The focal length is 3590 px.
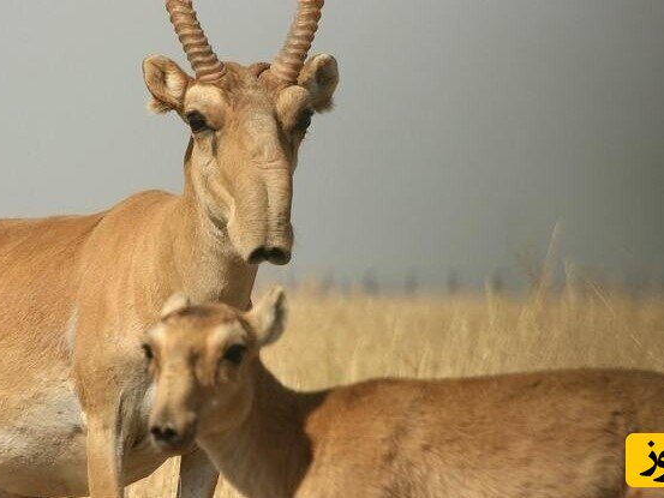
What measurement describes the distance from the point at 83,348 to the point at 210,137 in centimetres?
159

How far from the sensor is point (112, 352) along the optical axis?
18.7 meters

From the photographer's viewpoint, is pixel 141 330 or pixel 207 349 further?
pixel 141 330

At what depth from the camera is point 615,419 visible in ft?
52.3

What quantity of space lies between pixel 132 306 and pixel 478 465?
3.41 m

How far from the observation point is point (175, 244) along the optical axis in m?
19.1

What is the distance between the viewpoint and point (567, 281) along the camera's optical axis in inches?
1029

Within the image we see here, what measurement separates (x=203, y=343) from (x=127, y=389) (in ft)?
11.2

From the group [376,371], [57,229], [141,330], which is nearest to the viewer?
[141,330]

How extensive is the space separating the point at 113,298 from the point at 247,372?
3.02 m

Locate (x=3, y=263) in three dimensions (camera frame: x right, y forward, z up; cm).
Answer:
(-205, 2232, -9)

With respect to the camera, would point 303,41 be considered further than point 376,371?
No

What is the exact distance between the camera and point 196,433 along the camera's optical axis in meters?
15.1

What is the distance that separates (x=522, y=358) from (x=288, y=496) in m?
10.7

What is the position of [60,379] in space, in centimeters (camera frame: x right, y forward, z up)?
(-151, 1992, -73)

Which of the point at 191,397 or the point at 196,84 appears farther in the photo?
the point at 196,84

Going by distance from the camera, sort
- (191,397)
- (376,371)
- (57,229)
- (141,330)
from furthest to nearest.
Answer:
(376,371) > (57,229) > (141,330) > (191,397)

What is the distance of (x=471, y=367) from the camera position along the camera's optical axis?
27865mm

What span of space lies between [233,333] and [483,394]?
153 cm

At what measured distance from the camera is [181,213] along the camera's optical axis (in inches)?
757

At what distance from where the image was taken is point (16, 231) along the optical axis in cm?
2352

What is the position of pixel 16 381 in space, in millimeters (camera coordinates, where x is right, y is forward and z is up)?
(-1813, 20586, -758)

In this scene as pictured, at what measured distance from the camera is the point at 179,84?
62.0ft
